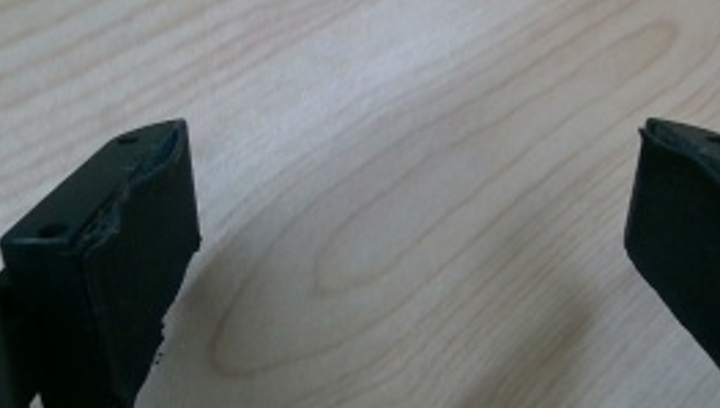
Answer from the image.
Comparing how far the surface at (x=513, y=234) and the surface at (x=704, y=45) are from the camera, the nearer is the surface at (x=513, y=234).
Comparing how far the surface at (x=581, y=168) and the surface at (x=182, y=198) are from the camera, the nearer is the surface at (x=182, y=198).
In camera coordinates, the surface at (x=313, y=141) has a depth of 12.4 cm.
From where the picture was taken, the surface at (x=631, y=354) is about 11.0 cm away.
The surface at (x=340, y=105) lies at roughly 12.8 cm from the camera.
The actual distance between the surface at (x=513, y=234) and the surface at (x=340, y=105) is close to 4.5 cm.
